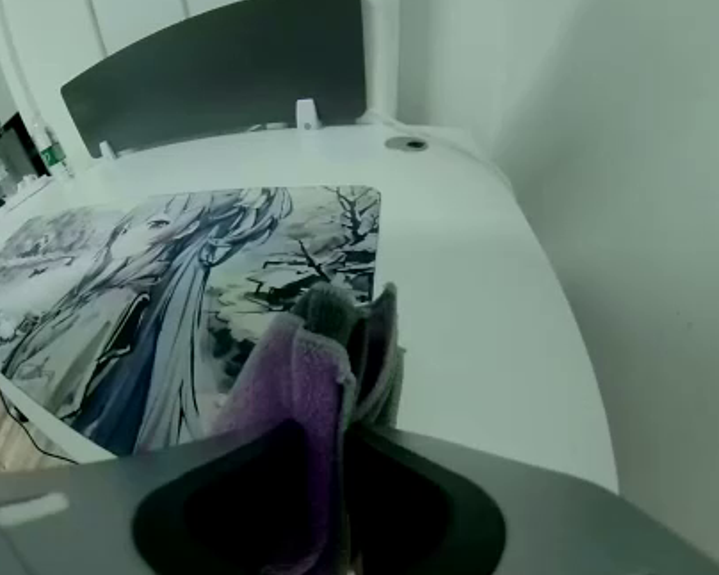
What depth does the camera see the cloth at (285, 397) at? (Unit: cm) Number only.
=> 10.0
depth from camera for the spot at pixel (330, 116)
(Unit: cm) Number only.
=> 46.0
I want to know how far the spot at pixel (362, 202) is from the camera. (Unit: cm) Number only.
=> 27.1
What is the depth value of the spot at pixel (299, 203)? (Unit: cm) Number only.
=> 27.2
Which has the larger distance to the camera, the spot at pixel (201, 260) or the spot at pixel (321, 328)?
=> spot at pixel (201, 260)
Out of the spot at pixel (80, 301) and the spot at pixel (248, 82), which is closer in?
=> spot at pixel (80, 301)
